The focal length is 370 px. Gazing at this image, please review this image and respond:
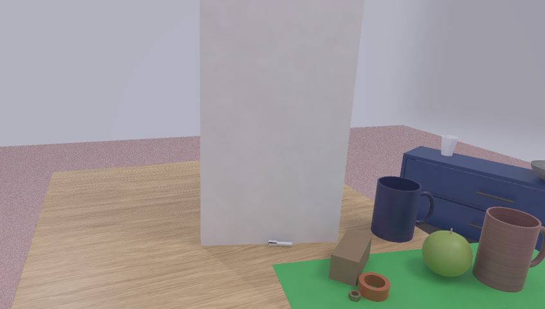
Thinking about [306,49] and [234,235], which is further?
[234,235]

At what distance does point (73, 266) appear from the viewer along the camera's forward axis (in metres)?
0.598

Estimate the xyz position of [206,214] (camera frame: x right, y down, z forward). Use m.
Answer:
(-0.117, 0.106, 0.661)

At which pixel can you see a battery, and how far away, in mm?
(280, 243), 683 mm

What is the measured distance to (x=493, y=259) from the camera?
0.588 meters

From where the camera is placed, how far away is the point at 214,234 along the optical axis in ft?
2.213

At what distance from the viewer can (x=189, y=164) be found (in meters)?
1.115

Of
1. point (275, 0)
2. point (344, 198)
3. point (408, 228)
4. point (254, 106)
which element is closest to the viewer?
point (275, 0)

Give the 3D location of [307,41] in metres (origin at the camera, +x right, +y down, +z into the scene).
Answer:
(0.057, -0.182, 0.598)

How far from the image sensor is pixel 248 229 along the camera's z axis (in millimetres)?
681

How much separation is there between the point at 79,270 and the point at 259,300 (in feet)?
0.959

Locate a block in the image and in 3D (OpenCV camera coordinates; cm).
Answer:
(350, 257), at (12.3, 16.2, 58.1)

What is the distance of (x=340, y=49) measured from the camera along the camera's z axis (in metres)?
0.609

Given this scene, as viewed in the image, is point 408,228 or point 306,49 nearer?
point 306,49

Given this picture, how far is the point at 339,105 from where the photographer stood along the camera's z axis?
63.7 centimetres

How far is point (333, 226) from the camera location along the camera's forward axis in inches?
27.72

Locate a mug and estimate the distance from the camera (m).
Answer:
[398, 208], 0.706 m

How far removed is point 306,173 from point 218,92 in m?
0.210

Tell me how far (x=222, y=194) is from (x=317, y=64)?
0.277 metres

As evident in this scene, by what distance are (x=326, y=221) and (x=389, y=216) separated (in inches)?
4.96
